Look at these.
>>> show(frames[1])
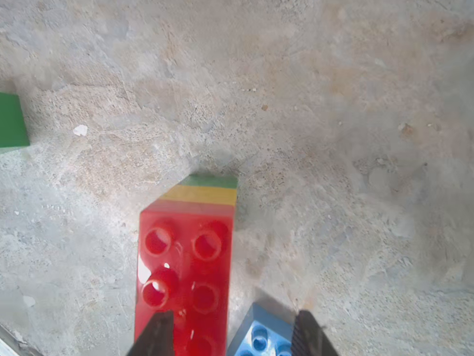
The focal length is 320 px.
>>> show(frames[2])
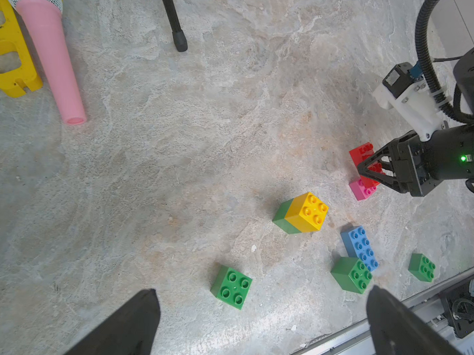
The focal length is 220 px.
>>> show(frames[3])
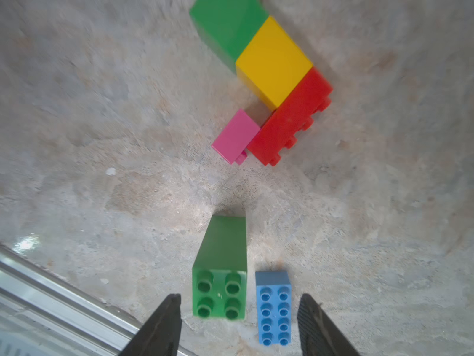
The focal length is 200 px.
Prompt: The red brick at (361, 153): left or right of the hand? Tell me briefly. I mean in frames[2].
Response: The answer is right.

